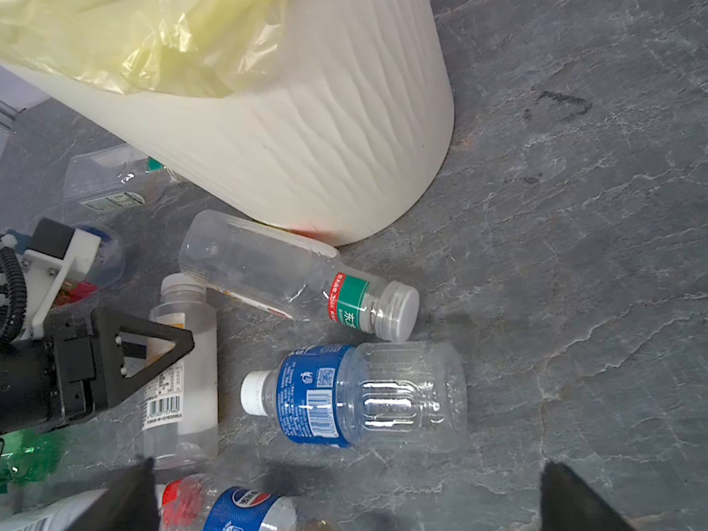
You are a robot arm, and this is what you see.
Were the blue-labelled bottle at (x=373, y=394) and the white cap at (x=254, y=383) swapped, would the camera then see the white cap at (x=254, y=383) to the left or right of the blue-labelled bottle at (x=373, y=394)? Right
If you're looking at the blue-labelled bottle at (x=373, y=394) in the image and want to look at the white cap at (x=254, y=383) next, which way do you shift your gaze, left or right? Left
